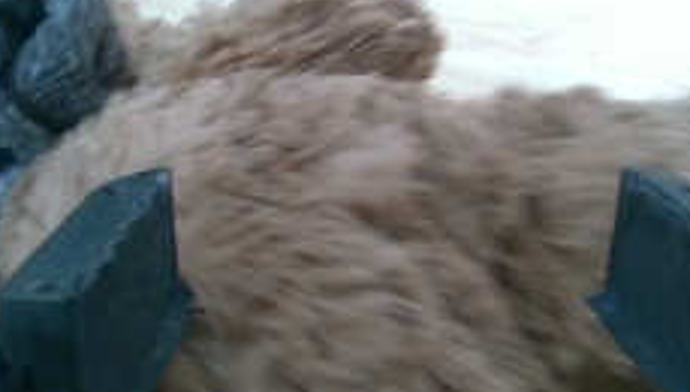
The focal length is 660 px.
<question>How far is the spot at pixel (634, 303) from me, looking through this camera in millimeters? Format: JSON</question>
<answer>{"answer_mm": 98}</answer>
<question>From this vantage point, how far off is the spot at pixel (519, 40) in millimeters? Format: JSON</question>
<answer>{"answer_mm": 302}</answer>
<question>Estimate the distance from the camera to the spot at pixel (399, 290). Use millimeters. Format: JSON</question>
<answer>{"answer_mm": 123}</answer>
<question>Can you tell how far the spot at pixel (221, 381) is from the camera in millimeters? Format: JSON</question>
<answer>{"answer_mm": 111}</answer>
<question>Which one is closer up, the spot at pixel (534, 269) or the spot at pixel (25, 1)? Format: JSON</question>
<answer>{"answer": "spot at pixel (534, 269)"}</answer>
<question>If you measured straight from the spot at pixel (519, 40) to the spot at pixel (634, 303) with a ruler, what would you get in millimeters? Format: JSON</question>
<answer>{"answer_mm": 226}</answer>
